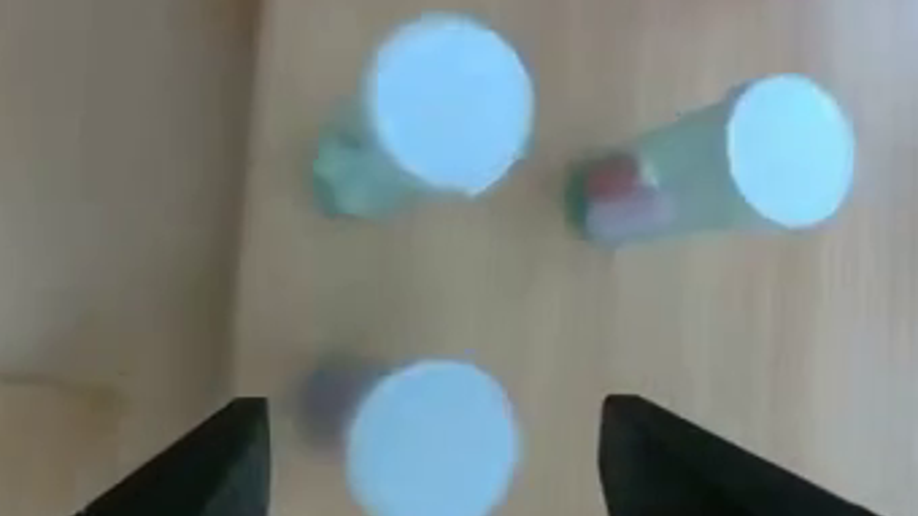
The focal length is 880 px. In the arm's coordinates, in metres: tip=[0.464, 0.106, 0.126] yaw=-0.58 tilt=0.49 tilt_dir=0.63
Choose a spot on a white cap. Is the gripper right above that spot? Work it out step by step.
White cap: at (433, 444)
Going straight down, the gripper lands at: (416, 432)
Gap right in the image ≈ 0.002 m
Gap up in the image ≈ -0.002 m
Image right, in the arm's axes = (cos(yaw), sin(yaw)) = (cos(-0.58), sin(-0.58)) = (0.836, -0.548)
Image up, in the arm's axes = (-sin(yaw), cos(yaw)) = (0.548, 0.836)
Move = gap right * image right + gap up * image up = 0.002 * (0.836, -0.548) + (-0.002) * (0.548, 0.836) = (0.001, -0.003) m
New position = tip + move = (0.464, 0.106) + (0.001, -0.003) = (0.465, 0.103) m
Length of the move = sqrt(0.001^2 + (-0.003)^2) = 0.003 m
Lined up (within 0.02 m)? 0.003 < 0.02, so yes
